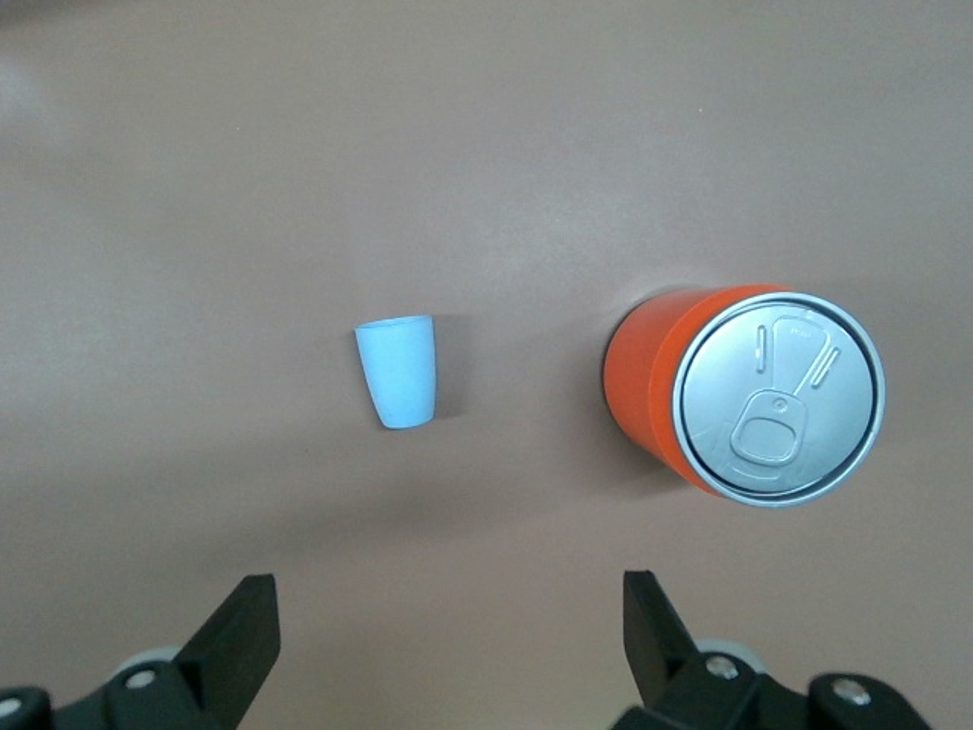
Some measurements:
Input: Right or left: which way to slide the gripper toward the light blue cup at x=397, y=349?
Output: Left, judging by the image.
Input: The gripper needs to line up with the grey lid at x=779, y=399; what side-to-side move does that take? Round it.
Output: Best guess: 0.23 m right.
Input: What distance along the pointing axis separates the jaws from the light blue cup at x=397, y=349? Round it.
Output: About 0.42 m, forward only.
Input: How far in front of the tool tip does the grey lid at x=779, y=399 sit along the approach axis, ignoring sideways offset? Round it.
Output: The grey lid at x=779, y=399: 0.28 m.
